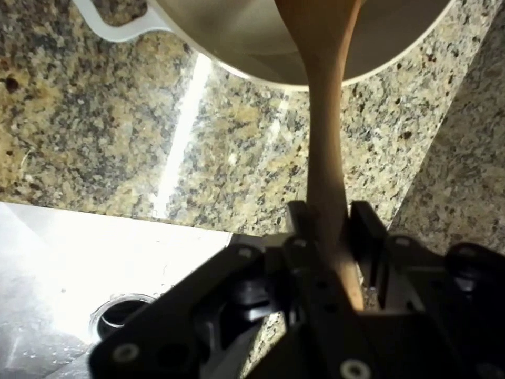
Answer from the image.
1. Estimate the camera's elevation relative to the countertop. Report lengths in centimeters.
Roughly 33.2 centimetres
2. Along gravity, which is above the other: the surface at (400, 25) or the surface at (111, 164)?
The surface at (400, 25)
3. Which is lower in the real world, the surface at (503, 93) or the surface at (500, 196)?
The surface at (503, 93)
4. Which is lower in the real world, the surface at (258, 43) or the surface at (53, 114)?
The surface at (53, 114)
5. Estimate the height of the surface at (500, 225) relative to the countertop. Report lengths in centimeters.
Roughly 11.8 centimetres
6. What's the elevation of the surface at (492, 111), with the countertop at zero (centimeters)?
Roughly 5.2 centimetres
